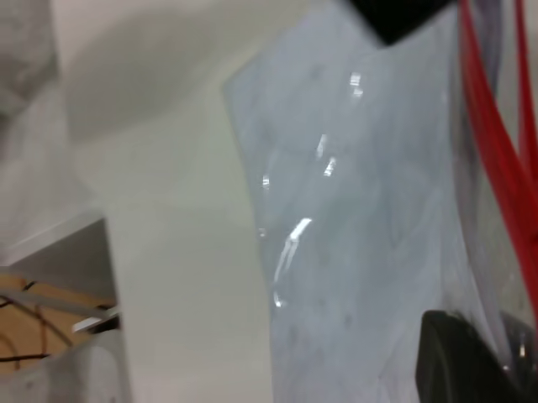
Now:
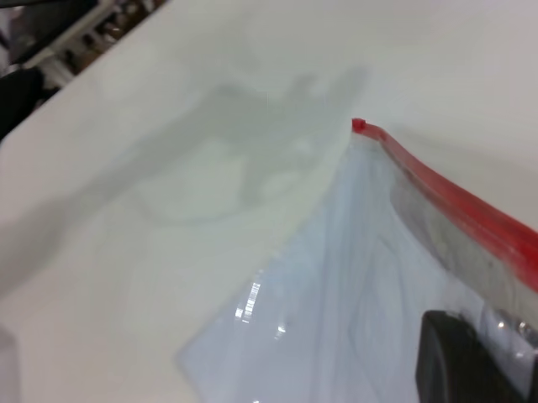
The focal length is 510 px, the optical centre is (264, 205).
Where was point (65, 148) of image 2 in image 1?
out of view
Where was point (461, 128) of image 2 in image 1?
out of view
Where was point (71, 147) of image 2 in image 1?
out of view
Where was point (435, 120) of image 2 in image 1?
out of view
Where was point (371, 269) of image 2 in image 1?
out of view
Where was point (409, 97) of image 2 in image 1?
out of view
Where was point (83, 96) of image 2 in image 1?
out of view
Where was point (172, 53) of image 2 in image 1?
out of view
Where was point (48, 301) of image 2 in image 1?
[138, 176]
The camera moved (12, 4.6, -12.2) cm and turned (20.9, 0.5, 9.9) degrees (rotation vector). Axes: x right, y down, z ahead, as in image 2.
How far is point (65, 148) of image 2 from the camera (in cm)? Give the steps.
Same point in image 1: out of view, so can't triangulate
Depth ≈ 66.8 cm
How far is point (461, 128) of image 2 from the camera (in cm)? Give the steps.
Same point in image 1: out of view, so can't triangulate
Depth ≈ 36.7 cm
